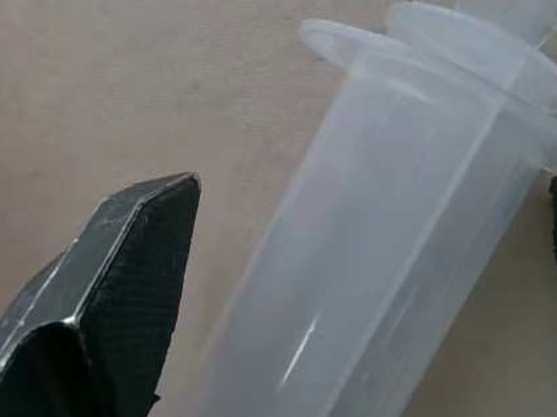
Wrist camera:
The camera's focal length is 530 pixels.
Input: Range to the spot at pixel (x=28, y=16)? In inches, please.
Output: 5.6 in
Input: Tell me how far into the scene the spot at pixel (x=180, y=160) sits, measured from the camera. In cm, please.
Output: 12.8 cm
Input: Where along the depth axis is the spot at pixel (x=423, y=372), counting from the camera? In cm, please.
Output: 9.2 cm
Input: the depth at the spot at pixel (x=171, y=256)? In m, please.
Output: 0.088 m
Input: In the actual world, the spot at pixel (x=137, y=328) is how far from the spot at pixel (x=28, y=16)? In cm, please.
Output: 10.8 cm
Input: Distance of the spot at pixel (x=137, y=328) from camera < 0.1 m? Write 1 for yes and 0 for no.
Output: 1
